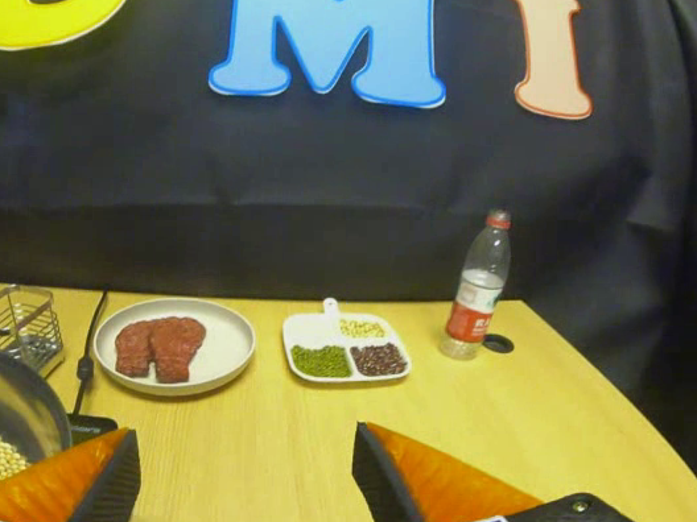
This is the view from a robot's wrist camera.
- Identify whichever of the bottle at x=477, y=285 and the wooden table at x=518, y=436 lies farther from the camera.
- The bottle, I'd say.
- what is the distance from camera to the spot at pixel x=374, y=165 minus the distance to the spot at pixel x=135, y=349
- Roughly 6.6 in.
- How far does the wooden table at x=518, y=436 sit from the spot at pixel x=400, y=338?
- 9.6 in or so.
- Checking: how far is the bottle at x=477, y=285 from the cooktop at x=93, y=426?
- ~18.5 in
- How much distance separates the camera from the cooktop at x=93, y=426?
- Around 11.3 in.
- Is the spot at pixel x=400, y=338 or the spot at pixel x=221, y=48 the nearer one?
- That's the spot at pixel x=221, y=48.
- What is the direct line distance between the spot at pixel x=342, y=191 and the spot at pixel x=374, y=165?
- That's roughly 2.6 in.
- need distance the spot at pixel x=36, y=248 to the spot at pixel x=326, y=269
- Straight line: 18.9 in.
